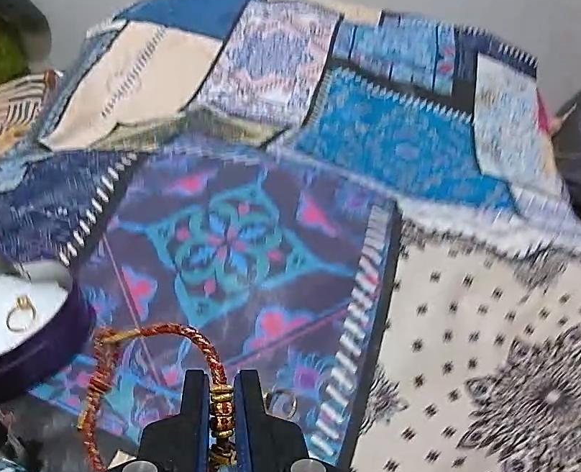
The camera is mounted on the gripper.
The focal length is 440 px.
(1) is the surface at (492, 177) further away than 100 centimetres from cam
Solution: no
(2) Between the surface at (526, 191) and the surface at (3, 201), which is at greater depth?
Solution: The surface at (526, 191) is the more distant one.
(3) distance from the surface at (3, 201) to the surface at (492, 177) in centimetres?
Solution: ~52.6 centimetres
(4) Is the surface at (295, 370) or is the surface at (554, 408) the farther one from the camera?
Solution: That's the surface at (295, 370).
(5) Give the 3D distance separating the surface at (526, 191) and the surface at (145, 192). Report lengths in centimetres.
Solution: It comes to 43.1 centimetres.
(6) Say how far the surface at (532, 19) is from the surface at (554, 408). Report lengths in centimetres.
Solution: roughly 142.1 centimetres
